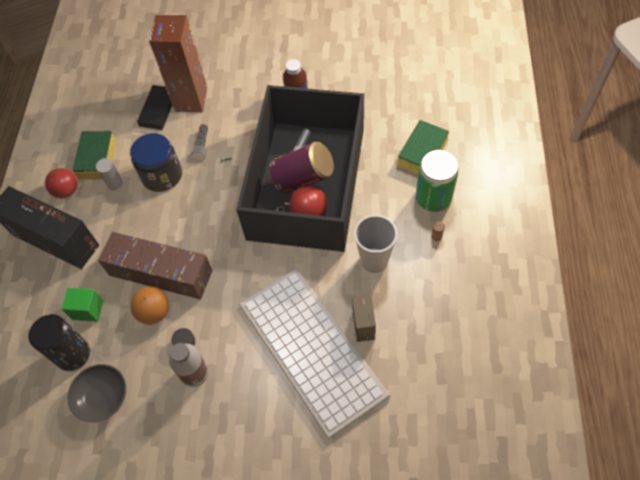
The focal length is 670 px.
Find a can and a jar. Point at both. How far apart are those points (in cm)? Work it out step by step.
Can: at (301, 167), depth: about 128.4 cm
Jar: at (156, 162), depth: about 132.6 cm
Offset across the image: about 28.7 cm
Depth offset = 132.6 - 128.4 = 4.2 cm
Straight-line distance = sqrt(offset across the image^2 + depth offset^2) = sqrt(28.7^2 + 4.2^2) = 29.0 cm
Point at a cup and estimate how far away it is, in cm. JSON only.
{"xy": [375, 239], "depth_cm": 128.9}
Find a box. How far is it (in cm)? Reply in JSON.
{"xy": [155, 109], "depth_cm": 148.9}
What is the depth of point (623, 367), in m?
1.811
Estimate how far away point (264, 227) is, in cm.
128.0
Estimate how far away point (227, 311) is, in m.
1.272
